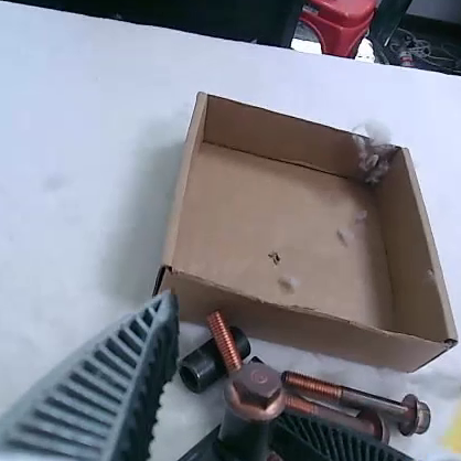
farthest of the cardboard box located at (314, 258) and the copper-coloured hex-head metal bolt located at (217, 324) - the cardboard box
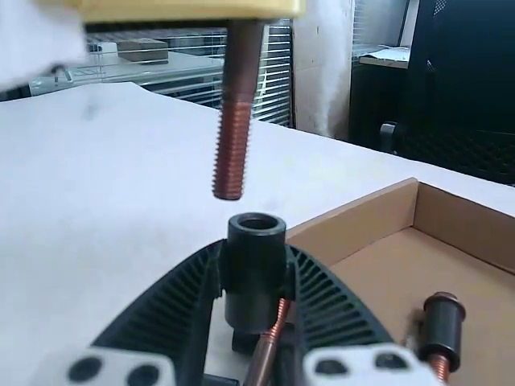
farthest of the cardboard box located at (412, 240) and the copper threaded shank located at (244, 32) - the cardboard box
